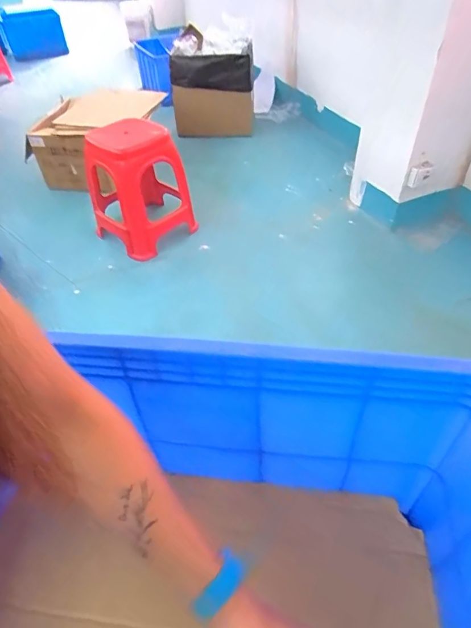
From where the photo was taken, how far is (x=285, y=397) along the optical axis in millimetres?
418

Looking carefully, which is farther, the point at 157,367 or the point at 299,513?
the point at 299,513

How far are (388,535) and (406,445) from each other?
13.9 cm

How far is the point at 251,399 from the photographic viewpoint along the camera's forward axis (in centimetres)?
42.3

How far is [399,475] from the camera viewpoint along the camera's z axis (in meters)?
0.495

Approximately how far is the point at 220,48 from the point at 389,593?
2536 millimetres

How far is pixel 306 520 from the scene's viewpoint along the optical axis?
1.755 feet

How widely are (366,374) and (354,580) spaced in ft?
0.950

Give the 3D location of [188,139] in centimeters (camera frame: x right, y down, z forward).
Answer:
(-30.4, -113.2, 265.4)

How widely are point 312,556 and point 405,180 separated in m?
1.725

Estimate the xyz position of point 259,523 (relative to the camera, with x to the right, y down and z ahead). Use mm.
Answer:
(31, 277, 542)

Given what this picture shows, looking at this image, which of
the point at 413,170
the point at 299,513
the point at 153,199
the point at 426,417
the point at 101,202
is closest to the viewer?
the point at 426,417

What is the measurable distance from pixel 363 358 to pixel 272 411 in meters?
0.120

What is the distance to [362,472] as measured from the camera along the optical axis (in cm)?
51.0

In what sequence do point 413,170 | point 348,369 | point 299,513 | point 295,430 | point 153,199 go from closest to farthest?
point 348,369, point 295,430, point 299,513, point 413,170, point 153,199

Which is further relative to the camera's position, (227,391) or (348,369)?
(227,391)

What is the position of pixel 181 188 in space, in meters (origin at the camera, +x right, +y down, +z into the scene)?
(-0.238, -0.559, 1.818)

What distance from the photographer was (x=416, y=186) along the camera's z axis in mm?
1831

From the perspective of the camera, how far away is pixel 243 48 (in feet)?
7.297

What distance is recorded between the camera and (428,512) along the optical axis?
0.500 m

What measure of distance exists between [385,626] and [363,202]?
74.44 inches

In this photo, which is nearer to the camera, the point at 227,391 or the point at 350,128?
the point at 227,391

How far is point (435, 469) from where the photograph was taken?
458 millimetres
